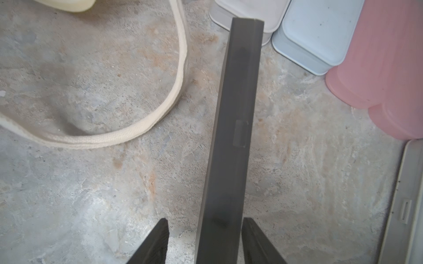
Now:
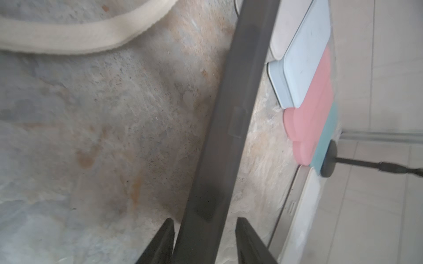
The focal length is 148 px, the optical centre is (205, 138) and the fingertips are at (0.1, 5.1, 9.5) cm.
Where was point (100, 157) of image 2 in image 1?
[126, 161]
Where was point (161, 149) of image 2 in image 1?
[167, 150]
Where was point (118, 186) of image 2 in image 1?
[139, 180]
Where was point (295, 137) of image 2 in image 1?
[364, 103]
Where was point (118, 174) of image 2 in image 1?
[138, 172]
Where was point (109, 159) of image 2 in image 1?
[131, 162]
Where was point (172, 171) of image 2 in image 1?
[180, 167]
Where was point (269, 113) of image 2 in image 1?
[295, 88]
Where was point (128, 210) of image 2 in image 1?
[148, 199]
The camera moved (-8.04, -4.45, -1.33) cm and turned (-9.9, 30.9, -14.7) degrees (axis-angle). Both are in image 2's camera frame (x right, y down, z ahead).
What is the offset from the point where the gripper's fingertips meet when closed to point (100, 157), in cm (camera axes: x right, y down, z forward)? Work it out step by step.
In image 1: (126, 161)
Lens distortion: small
Corrected for the turn = (126, 161) rotated by (9.9, -30.9, 14.7) degrees = (-43, 91)
Shift in x = -43 − 100 = -143 px
Pixels from centre = -43 − 205 = -248 px
Depth = (focal length × move right − pixels from centre × move ahead) / shift = (148 × (-8.04) − (-248) × (-1.33)) / (-143) = (-1189.92 − 329.84) / (-143) = -1519.76 / (-143) = 10.6 cm
Right of the camera = (x − centre x) × depth / focal length = (100 − 205) × 10.6 / 148 = -7.5 cm
Down from the camera = (y − centre y) × depth / focal length = (157 − 138) × 10.6 / 148 = 1.4 cm
From the fingertips = (right, down, depth) − fingertips = (-7.5, 1.4, 10.6) − (0.1, 5.1, 9.5) = (-7.6, -3.7, 1.1) cm
Would closing now pinch that exact spot? no
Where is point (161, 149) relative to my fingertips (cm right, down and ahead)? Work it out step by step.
In image 1: (167, 150)
Lens distortion: small
Corrected for the turn = (167, 150) rotated by (9.9, -30.9, 14.7) degrees = (57, 96)
Shift in x = 57 − 161 = -104 px
Pixels from centre = 57 − 205 = -148 px
Depth = (focal length × move right − pixels from centre × move ahead) / shift = (148 × (-8.04) − (-148) × (-1.33)) / (-104) = (-1189.92 − 196.84) / (-104) = -1386.76 / (-104) = 13.3 cm
Right of the camera = (x − centre x) × depth / focal length = (161 − 205) × 13.3 / 148 = -4.0 cm
Down from the camera = (y − centre y) × depth / focal length = (149 − 138) × 13.3 / 148 = 1.0 cm
From the fingertips = (right, down, depth) − fingertips = (-4.0, 1.0, 13.3) − (0.1, 5.1, 9.5) = (-4.1, -4.1, 3.8) cm
Would closing now pinch that exact spot? no
